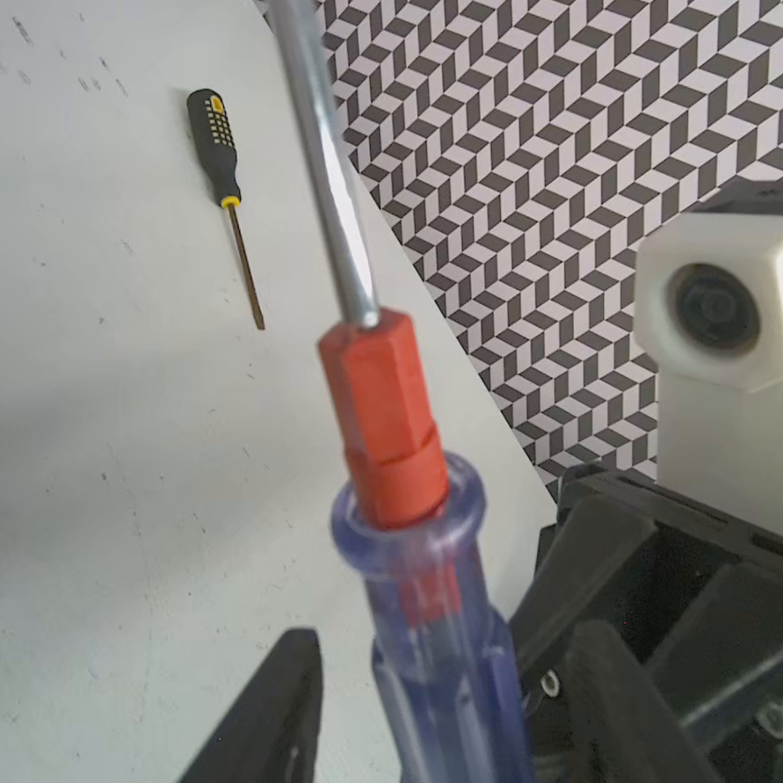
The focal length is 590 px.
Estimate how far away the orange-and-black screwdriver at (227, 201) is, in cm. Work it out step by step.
Physical span ≈ 18.7 cm
Edges: (200, 90), (260, 329)
Span in pixels = √((260 - 200)² + (329 - 90)²) = 246 px
Distance from the camera = focal length × physical span / span in pixels = 590 × 18.7 / 246 = 44.8 cm
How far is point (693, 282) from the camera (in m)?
0.126
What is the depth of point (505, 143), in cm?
66.4
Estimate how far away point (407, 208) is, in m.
0.724
